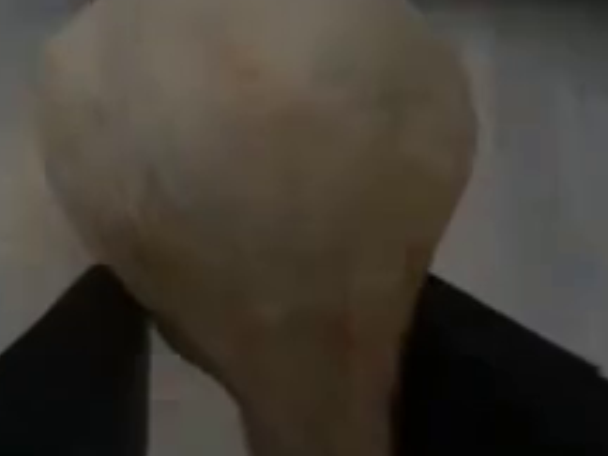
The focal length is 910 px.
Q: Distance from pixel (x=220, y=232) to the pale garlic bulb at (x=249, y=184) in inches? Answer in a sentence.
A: The distance from the pale garlic bulb at (x=249, y=184) to pixel (x=220, y=232) is 0.2 inches.
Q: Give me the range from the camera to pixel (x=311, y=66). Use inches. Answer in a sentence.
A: The camera sees pixel (x=311, y=66) at a depth of 3.5 inches.
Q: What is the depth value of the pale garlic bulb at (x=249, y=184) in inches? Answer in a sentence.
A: The image puts the pale garlic bulb at (x=249, y=184) at a depth of 3.4 inches.
